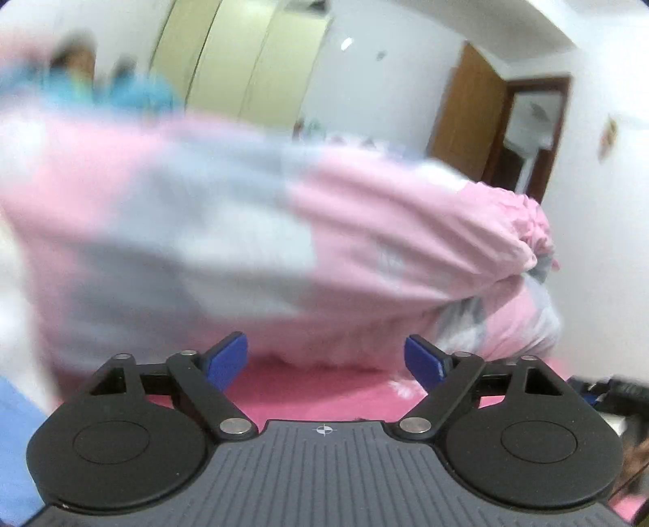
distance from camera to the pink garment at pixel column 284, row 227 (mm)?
It's about 289mm away.
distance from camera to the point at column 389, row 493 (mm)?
It's about 43mm away.
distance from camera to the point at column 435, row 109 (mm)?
It's about 2073mm away.
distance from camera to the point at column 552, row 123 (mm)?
It's about 1669mm away.
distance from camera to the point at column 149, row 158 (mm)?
It's about 255mm away.
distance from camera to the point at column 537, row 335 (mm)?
It's about 591mm away.
